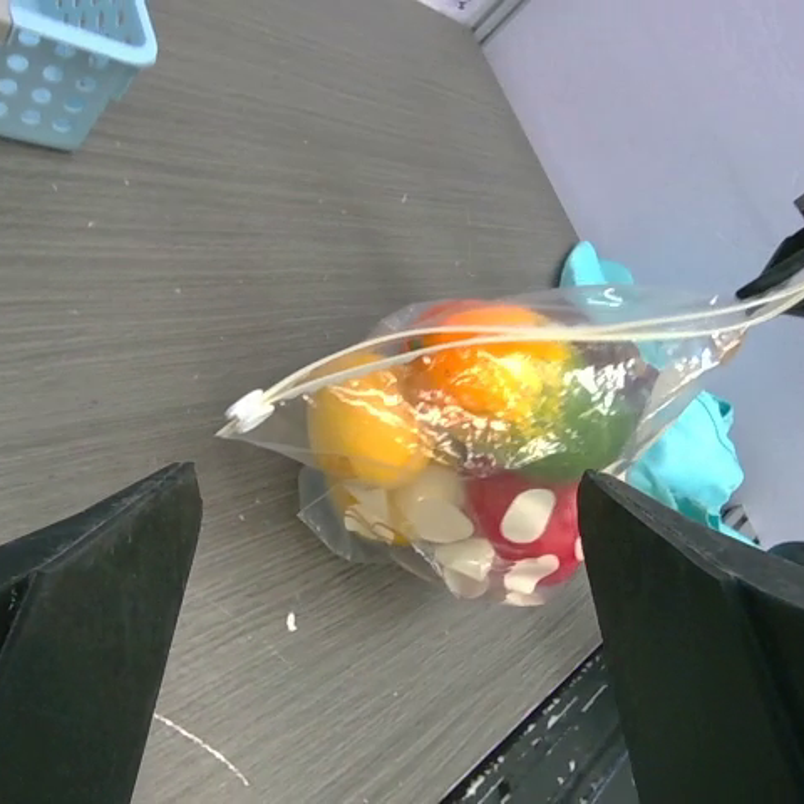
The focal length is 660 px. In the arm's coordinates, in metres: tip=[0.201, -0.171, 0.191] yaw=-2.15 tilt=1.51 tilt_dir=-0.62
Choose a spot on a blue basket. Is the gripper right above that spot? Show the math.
Blue basket: at (37, 87)
Where the gripper would land: (95, 641)
Error right in the picture ≈ -0.105 m
Error up in the picture ≈ 0.218 m
Picture right, in the arm's axes = (cos(yaw), sin(yaw)) = (cos(-2.15), sin(-2.15)) = (-0.547, -0.837)
Picture up, in the arm's axes = (-sin(yaw), cos(yaw)) = (0.837, -0.547)
Move = error right · picture right + error up · picture up = -0.105 · (-0.547, -0.837) + 0.218 · (0.837, -0.547) = (0.240, -0.031) m
Goal = tip + move = (0.201, -0.171) + (0.240, -0.031) = (0.441, -0.202) m
Distance to move = √(0.240² + (-0.031)²) = 0.242 m
Lined up (within 0.02 m)? 0.242 ≥ 0.02, so no
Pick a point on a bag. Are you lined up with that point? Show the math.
Bag: at (448, 434)
Where the gripper would land: (95, 641)
Error right in the picture ≈ 0.082 m
Error up in the picture ≈ 0.075 m
Picture right, in the arm's axes = (cos(yaw), sin(yaw)) = (cos(-2.15), sin(-2.15)) = (-0.547, -0.837)
Picture up, in the arm's axes = (-sin(yaw), cos(yaw)) = (0.837, -0.547)
Move = error right · picture right + error up · picture up = 0.082 · (-0.547, -0.837) + 0.075 · (0.837, -0.547) = (0.018, -0.110) m
Goal = tip + move = (0.201, -0.171) + (0.018, -0.110) = (0.219, -0.281) m
Distance to move = √(0.018² + (-0.110)²) = 0.111 m
Lined up (within 0.02 m)? 0.111 ≥ 0.02, so no
